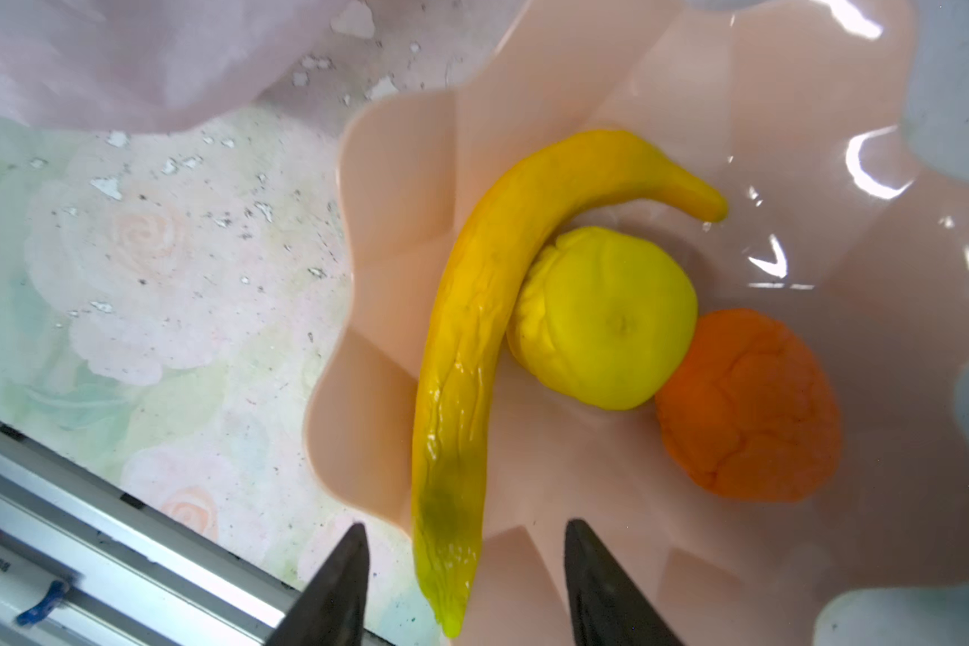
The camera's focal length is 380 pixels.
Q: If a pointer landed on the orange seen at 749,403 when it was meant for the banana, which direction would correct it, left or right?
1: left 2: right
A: 1
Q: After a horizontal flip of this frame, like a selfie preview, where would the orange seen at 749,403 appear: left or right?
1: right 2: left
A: 2
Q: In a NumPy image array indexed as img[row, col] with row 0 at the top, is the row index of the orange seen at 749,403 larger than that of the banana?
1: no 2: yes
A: 2
